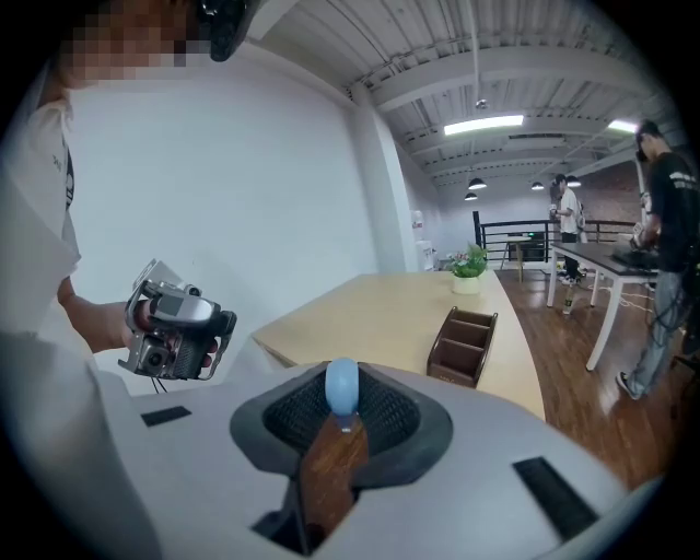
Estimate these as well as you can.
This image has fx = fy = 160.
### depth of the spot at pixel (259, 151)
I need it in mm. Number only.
819

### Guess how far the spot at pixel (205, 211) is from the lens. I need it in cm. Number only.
68

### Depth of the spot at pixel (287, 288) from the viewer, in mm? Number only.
931

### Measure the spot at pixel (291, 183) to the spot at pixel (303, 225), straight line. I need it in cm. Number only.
30

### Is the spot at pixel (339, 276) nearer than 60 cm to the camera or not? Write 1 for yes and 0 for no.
0

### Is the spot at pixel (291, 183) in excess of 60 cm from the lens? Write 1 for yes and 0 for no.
1

